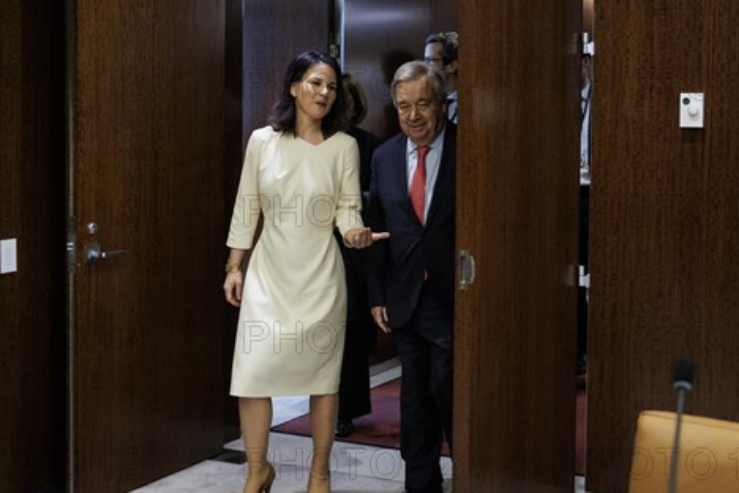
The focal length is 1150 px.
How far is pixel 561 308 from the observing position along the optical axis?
3.86 metres

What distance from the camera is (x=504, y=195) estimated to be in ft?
11.2

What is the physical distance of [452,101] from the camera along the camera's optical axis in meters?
5.05

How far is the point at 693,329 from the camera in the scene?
3822mm

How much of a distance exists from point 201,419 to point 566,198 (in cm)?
176

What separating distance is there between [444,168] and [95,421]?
1481 millimetres

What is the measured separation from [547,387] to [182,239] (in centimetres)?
154

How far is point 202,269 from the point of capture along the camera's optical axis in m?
4.57

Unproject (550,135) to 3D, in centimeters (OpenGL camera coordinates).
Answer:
(59, 36, -372)

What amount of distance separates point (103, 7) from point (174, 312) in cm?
118

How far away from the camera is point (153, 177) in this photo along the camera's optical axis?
4.23 meters

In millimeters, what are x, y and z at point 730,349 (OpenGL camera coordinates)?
(1197, -343, -3776)

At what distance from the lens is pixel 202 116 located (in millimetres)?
4513

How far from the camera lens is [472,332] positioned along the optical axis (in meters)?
3.28

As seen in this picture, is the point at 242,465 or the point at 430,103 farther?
the point at 242,465

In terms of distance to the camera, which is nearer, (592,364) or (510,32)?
(510,32)

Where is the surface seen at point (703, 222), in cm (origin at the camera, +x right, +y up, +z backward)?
(111, 8, -378)

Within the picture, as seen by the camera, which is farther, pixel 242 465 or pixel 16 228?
pixel 242 465

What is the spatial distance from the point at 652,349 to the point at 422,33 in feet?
9.81

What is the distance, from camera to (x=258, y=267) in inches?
156

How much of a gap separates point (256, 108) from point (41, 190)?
1.96m
